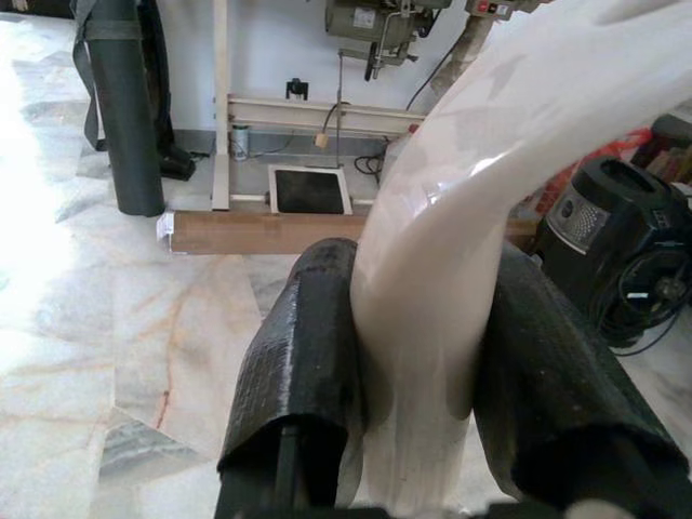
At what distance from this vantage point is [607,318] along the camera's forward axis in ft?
3.31

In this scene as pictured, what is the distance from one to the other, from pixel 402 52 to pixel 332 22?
0.780ft

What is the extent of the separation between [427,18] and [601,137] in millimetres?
1336

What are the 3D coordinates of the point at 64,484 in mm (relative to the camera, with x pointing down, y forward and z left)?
(366, 686, 447)

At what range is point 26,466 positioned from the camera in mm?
698

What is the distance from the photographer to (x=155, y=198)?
3.994 feet

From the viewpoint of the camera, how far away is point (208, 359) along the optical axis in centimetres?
89.1

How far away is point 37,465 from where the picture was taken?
2.301 ft

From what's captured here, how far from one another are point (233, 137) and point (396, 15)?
2.140 feet

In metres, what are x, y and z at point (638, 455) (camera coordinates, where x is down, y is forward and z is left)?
(0.036, 0.078, -0.052)

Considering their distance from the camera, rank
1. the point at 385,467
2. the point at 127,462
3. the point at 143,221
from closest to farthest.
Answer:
the point at 385,467
the point at 127,462
the point at 143,221

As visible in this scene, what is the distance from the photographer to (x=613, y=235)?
96.0 centimetres

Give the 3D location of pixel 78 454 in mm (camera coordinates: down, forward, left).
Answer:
(335, 722, 448)

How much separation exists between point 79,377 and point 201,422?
0.25 metres

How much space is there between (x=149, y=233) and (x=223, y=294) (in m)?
0.32

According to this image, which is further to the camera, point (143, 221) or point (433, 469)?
point (143, 221)

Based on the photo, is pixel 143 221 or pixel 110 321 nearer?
pixel 110 321

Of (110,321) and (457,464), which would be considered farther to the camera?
(110,321)

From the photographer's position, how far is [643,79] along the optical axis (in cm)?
7.4

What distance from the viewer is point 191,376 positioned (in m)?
0.86

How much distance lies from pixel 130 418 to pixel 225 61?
0.93 meters

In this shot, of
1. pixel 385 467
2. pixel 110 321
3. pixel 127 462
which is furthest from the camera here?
pixel 110 321

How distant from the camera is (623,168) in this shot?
1050 millimetres
